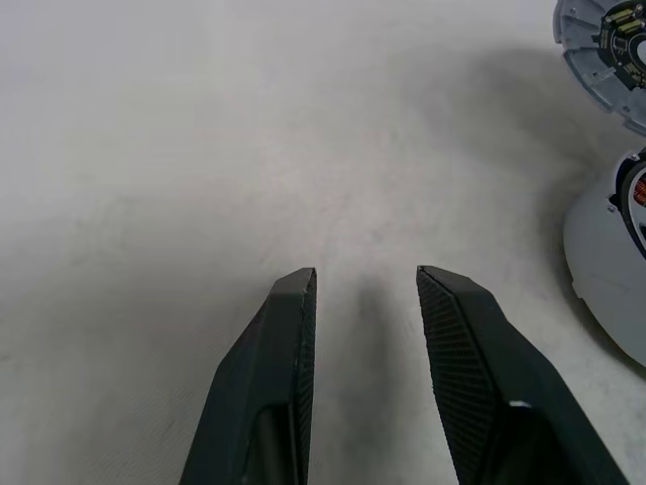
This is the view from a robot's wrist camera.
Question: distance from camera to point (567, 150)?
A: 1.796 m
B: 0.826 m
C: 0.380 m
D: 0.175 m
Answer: D

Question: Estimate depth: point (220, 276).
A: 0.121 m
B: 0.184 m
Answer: A

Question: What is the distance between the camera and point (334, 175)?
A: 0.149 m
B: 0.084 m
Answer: A

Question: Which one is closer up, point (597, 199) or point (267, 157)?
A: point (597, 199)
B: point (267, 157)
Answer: A

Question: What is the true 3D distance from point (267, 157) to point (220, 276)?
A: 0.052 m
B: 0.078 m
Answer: A

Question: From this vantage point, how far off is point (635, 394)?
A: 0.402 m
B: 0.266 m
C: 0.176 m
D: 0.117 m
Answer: D

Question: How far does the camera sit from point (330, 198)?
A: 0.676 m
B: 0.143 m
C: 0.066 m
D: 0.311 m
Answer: B

